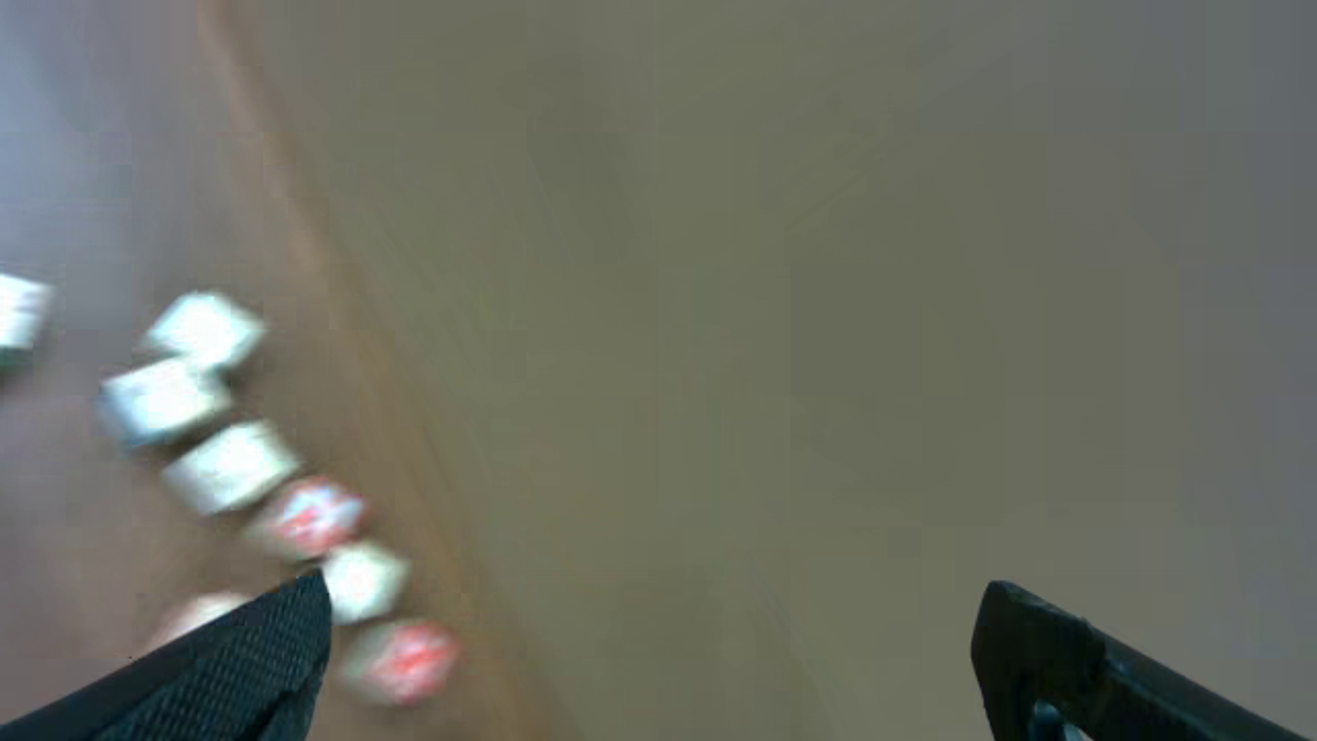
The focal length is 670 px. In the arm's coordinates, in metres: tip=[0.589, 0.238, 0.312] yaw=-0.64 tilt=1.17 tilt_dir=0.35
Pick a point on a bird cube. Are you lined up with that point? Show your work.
Bird cube: pixel (239, 464)
Spot straight below the gripper: (37, 660)
Gap right in the picture ≈ 0.042 m
Gap up in the picture ≈ 0.088 m
Picture right, in the arm's axes = (cos(yaw), sin(yaw)) = (cos(-0.64), sin(-0.64)) = (0.802, -0.597)
Picture up, in the arm's axes = (-sin(yaw), cos(yaw)) = (0.597, 0.802)
Move = gap right · picture right + gap up · picture up = 0.042 · (0.802, -0.597) + 0.088 · (0.597, 0.802) = (0.086, 0.046) m
New position = tip + move = (0.589, 0.238) + (0.086, 0.046) = (0.675, 0.284) m
Distance to move = √(0.086² + 0.046²) = 0.098 m
Lined up (within 0.02 m)? 0.098 ≥ 0.02, so no
